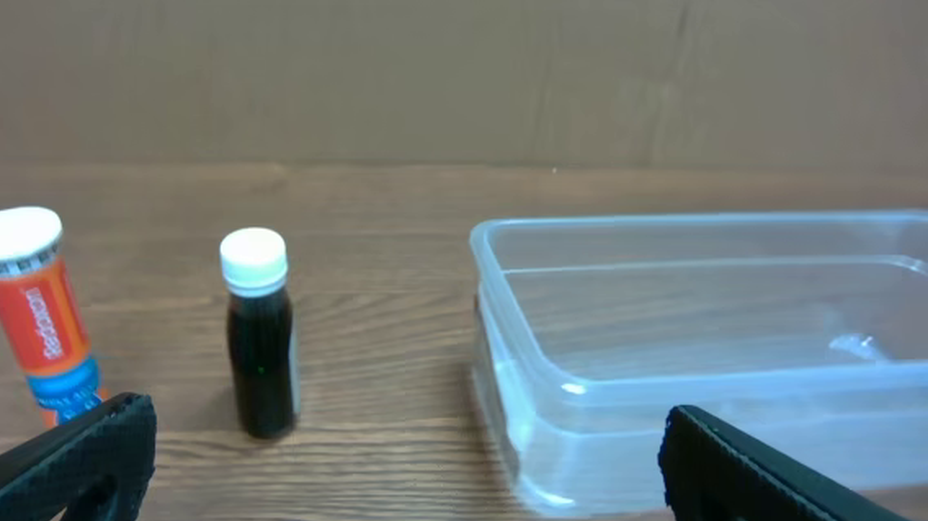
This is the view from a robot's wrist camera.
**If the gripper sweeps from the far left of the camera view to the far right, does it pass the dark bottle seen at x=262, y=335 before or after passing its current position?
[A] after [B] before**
[B] before

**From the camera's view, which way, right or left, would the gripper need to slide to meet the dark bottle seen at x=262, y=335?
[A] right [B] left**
[B] left

